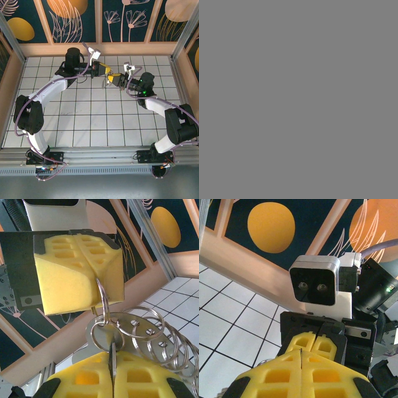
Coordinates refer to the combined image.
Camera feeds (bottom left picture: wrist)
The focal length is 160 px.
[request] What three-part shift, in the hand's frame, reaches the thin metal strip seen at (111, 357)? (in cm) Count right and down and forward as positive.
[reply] (-0.1, -1.2, -0.9)
